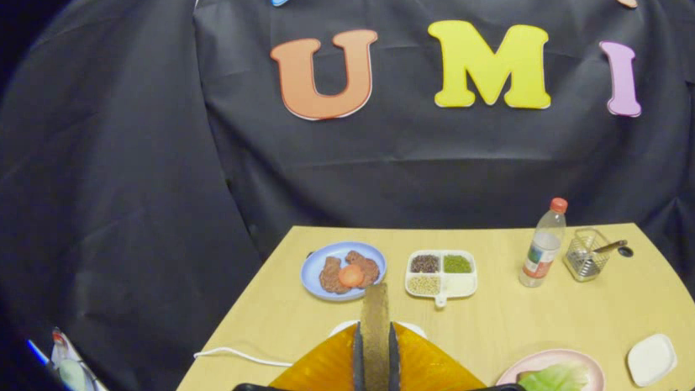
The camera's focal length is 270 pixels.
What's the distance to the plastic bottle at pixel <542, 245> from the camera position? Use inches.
16.1
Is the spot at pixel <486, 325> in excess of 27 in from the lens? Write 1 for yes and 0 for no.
0
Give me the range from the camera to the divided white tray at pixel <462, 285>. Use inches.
19.5
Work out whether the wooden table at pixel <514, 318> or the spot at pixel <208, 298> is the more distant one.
spot at pixel <208, 298>
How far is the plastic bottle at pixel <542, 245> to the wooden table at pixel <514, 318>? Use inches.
6.8
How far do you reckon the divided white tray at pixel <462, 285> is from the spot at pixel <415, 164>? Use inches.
17.0
